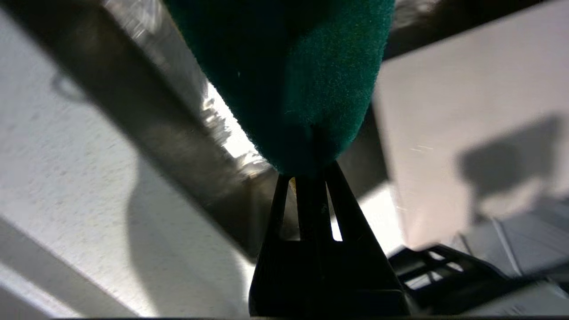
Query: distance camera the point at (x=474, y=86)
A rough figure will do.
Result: approx. 307mm
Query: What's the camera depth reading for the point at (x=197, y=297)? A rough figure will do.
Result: approx. 371mm
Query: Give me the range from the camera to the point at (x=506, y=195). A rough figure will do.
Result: approx. 379mm
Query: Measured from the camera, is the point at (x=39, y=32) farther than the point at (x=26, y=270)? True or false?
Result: false
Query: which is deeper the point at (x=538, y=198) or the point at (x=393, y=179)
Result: the point at (x=538, y=198)
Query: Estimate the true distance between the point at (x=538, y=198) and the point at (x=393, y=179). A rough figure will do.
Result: approx. 227mm
